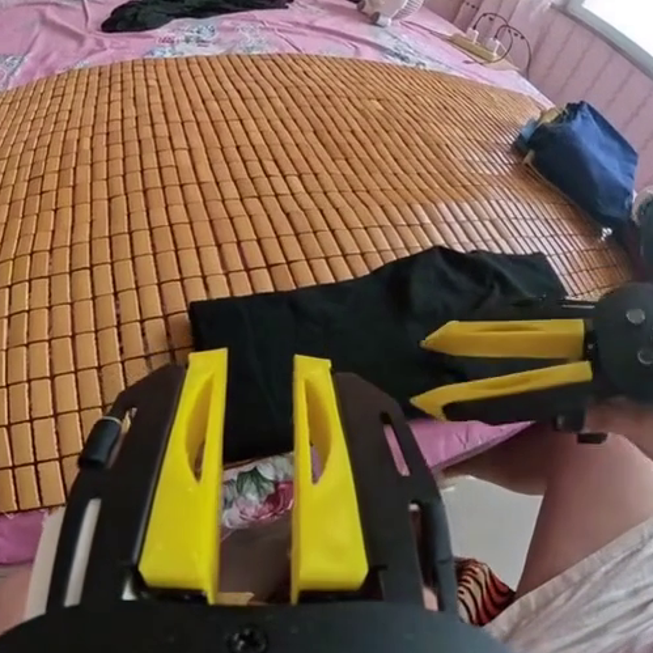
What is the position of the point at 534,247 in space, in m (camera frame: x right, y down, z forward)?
(0.473, -0.179, 0.768)

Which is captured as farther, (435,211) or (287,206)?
(435,211)

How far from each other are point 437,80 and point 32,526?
5.325 ft

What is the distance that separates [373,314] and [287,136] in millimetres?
464

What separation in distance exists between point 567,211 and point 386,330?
0.798 meters

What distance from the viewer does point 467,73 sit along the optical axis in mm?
1352

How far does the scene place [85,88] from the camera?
2.303 ft

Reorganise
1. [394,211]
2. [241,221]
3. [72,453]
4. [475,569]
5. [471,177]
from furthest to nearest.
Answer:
[471,177]
[394,211]
[241,221]
[475,569]
[72,453]

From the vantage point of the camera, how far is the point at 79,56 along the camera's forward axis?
795 mm

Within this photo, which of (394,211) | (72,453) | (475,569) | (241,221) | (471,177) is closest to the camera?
(72,453)

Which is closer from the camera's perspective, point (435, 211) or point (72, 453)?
point (72, 453)

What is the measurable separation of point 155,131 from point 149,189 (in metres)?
0.191

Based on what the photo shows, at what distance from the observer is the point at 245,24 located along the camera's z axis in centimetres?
111.2

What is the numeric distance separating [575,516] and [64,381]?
73.6 centimetres

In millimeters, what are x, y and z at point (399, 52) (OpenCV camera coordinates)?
(334, -1085, 1252)

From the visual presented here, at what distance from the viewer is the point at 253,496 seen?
400 mm

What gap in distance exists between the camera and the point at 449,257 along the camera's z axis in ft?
1.979

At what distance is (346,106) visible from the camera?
873 millimetres

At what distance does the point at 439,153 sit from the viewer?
862 millimetres

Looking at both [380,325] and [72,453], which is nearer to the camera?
[72,453]

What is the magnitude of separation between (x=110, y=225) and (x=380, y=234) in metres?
0.453

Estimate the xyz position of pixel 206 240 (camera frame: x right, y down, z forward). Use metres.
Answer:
(-0.179, -0.134, 0.532)

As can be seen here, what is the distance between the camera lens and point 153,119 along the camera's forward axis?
66.8 cm
